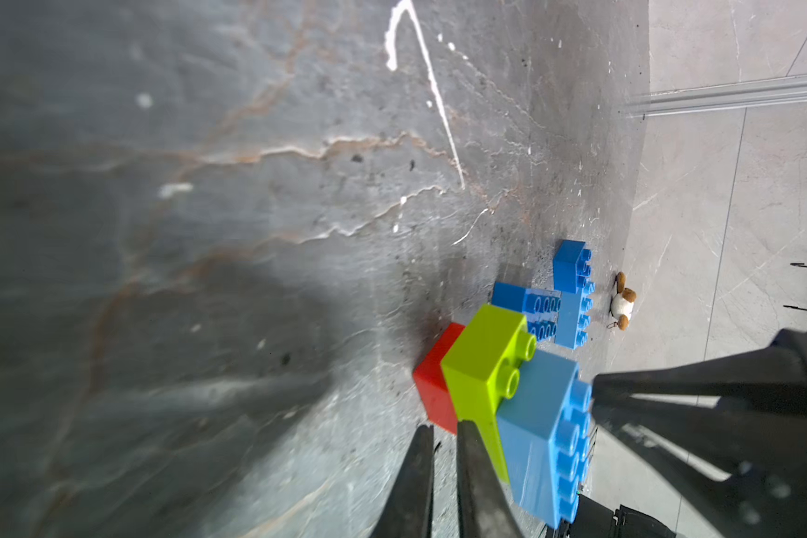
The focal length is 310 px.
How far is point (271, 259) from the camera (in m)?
0.08
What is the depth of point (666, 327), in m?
0.70
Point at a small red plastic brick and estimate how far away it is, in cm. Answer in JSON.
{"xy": [426, 375], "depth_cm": 12.7}
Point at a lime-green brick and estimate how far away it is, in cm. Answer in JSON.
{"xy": [486, 356], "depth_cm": 10.8}
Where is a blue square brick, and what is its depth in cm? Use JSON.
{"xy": [545, 418], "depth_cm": 10.7}
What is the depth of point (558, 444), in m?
0.11
